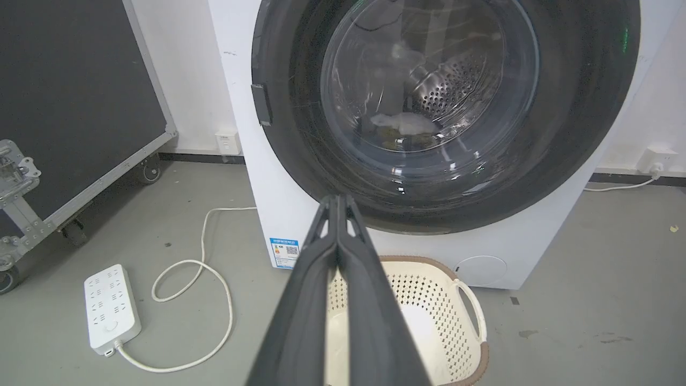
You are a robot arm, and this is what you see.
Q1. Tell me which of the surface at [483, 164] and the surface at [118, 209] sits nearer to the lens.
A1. The surface at [483, 164]

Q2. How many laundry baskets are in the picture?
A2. One

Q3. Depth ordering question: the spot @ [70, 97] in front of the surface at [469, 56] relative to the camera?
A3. Nope

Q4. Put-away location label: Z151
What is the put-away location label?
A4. Z151

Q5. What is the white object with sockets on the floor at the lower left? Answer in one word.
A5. Powerstrip

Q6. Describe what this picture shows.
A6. A gripper points toward a white front-loading washing machine with a dark round door, with a cream basket in front of it and a white power strip on the grey floor to the left.

